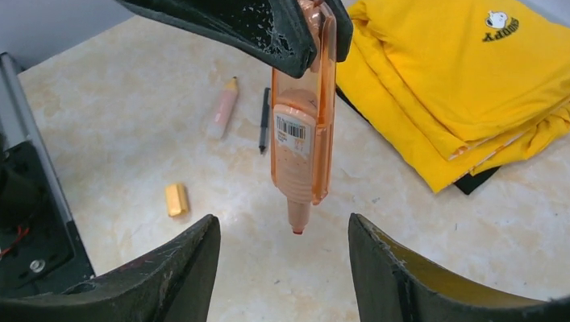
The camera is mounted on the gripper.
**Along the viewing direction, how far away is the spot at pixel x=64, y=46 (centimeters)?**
63.5 centimeters.

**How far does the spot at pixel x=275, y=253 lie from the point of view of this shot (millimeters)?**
383 millimeters.

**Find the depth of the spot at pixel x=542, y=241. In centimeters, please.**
35.8 centimeters.

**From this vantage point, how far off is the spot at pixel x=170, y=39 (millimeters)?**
570 millimeters.

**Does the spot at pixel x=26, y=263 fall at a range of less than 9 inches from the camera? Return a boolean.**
False

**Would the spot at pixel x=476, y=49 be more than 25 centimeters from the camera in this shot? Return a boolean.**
True

